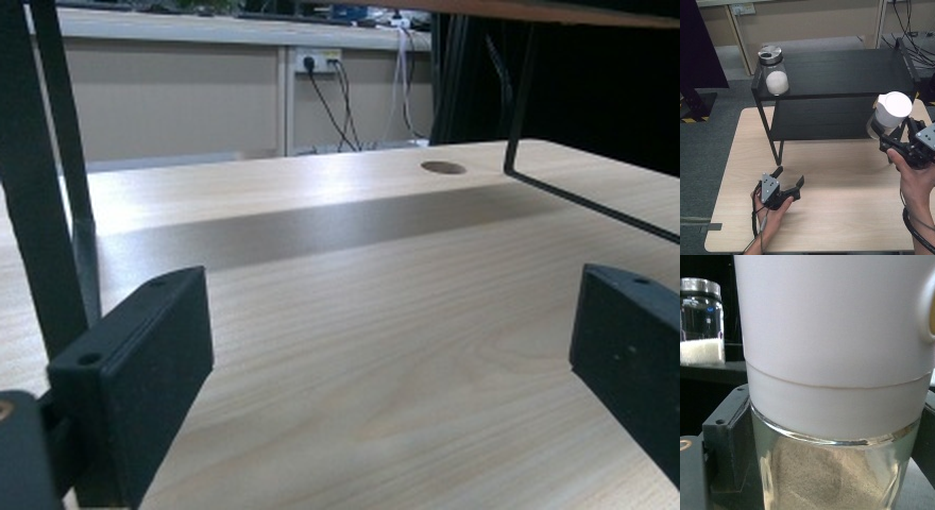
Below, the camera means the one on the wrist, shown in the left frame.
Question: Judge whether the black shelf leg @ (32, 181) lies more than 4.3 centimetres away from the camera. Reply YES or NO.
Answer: YES

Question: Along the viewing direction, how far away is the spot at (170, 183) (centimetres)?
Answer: 41.8 centimetres

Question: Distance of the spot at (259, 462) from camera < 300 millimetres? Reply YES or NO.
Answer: YES

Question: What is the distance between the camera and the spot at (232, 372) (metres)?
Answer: 0.201 metres

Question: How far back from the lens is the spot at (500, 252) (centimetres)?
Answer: 33.4 centimetres

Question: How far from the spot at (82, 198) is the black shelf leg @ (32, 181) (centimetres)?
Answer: 22.6 centimetres

